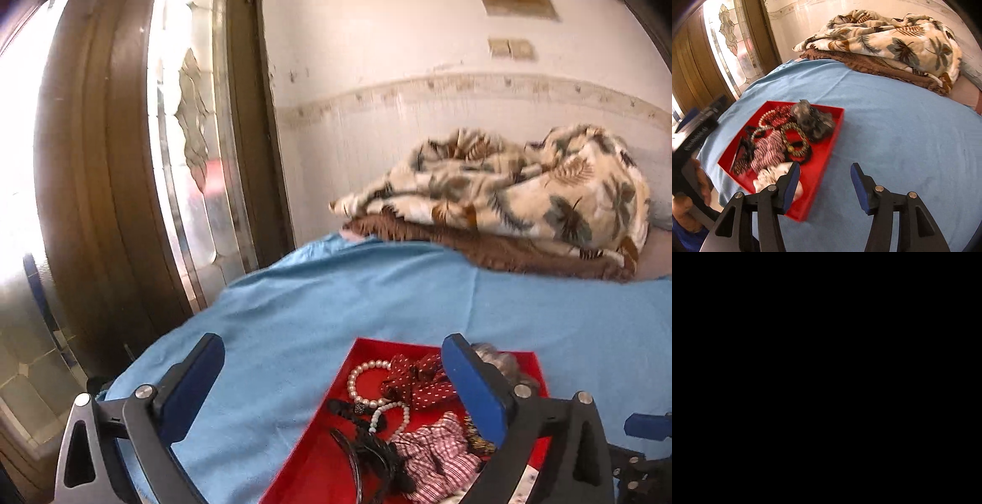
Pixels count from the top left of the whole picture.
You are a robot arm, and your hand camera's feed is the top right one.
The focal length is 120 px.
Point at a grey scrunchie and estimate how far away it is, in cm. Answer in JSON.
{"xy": [811, 118], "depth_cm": 22.8}
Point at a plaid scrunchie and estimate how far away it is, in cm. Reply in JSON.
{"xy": [771, 149], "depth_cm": 20.5}
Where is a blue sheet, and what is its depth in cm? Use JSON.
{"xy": [894, 120], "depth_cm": 26.2}
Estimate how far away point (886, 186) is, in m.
0.170
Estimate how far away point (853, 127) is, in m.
0.266
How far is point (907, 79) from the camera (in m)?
0.387
